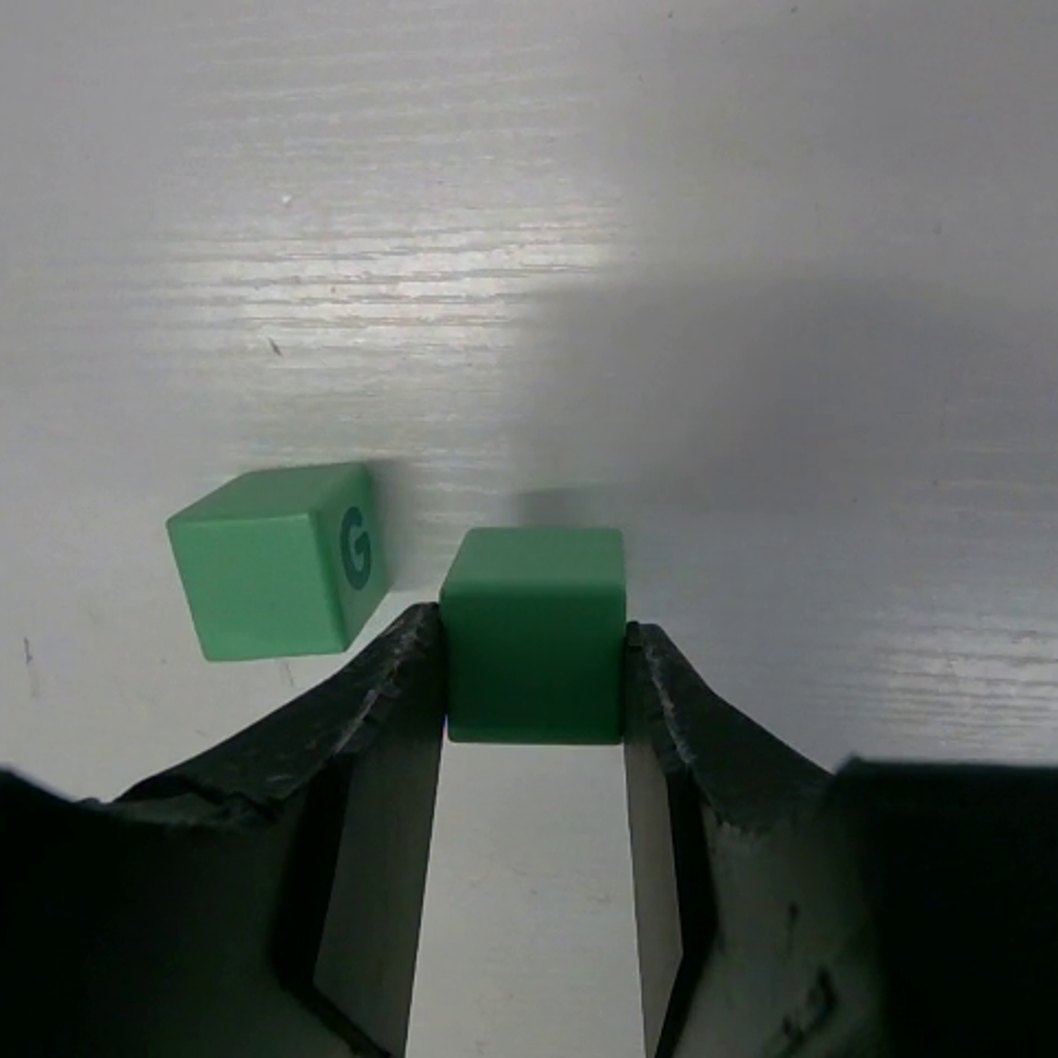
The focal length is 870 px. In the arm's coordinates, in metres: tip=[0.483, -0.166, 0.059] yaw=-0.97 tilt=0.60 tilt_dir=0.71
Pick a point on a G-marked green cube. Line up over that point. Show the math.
G-marked green cube: at (278, 565)
Spot straight below the gripper: (535, 633)
Offset right in the picture: about -0.048 m
Offset up in the picture: about 0.008 m
Picture right, in the arm's axes = (cos(yaw), sin(yaw)) = (cos(-0.97), sin(-0.97)) = (0.565, -0.825)
Picture up, in the arm's axes = (-sin(yaw), cos(yaw)) = (0.825, 0.565)
Move = offset right * picture right + offset up * picture up = -0.048 * (0.565, -0.825) + 0.008 * (0.825, 0.565) = (-0.021, 0.044) m
Goal = tip + move = (0.483, -0.166) + (-0.021, 0.044) = (0.462, -0.122) m
Distance to move = sqrt((-0.021)^2 + 0.044^2) = 0.049 m
Lined up before the move (within 0.02 m)? 0.049 >= 0.02, so no
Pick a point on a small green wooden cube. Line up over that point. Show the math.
Small green wooden cube: at (534, 596)
Spot straight below the gripper: (535, 633)
Offset right in the picture: about 0.000 m
Offset up in the picture: about 0.009 m
Picture right, in the arm's axes = (cos(yaw), sin(yaw)) = (cos(-0.97), sin(-0.97)) = (0.565, -0.825)
Picture up, in the arm's axes = (-sin(yaw), cos(yaw)) = (0.825, 0.565)
Move = offset right * picture right + offset up * picture up = 0.000 * (0.565, -0.825) + 0.009 * (0.825, 0.565) = (0.007, 0.005) m
Goal = tip + move = (0.483, -0.166) + (0.007, 0.005) = (0.490, -0.161) m
Distance to move = sqrt(0.007^2 + 0.005^2) = 0.009 m
Lined up before the move (within 0.02 m)? 0.009 < 0.02, so yes
